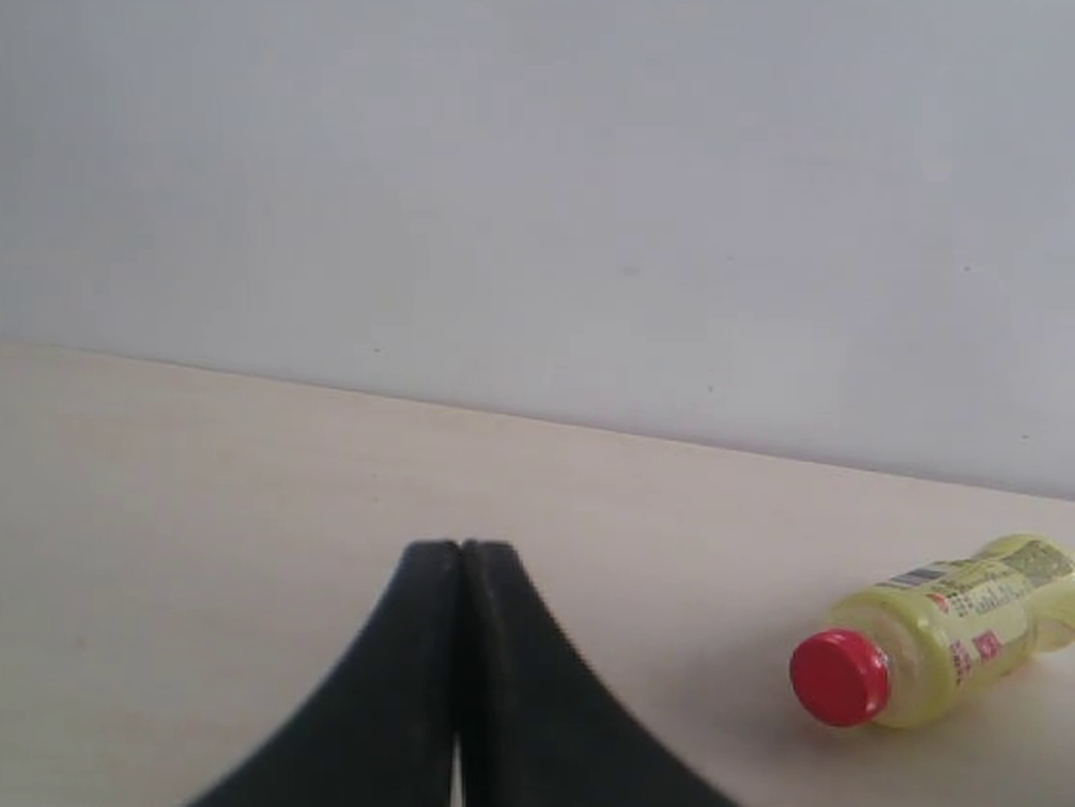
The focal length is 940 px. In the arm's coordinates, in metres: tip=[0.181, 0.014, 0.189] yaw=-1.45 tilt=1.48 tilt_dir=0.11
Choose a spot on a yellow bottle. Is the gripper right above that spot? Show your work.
Yellow bottle: at (943, 631)
Going straight down, the gripper lands: below the picture
Gap right in the picture ≈ 0.250 m
Gap up in the picture ≈ 0.245 m
Picture right, in the arm's axes = (cos(yaw), sin(yaw)) = (cos(-1.45), sin(-1.45)) = (0.121, -0.993)
Picture up, in the arm's axes = (-sin(yaw), cos(yaw)) = (0.993, 0.121)
Move = gap right × picture right + gap up × picture up = 0.250 × (0.121, -0.993) + 0.245 × (0.993, 0.121) = (0.274, -0.219) m
Target = tip + move = (0.181, 0.014) + (0.274, -0.219) = (0.455, -0.205) m
Distance to move = √(0.274² + (-0.219)²) = 0.351 m
Lined up (within 0.02 m)? 0.351 ≥ 0.02, so no
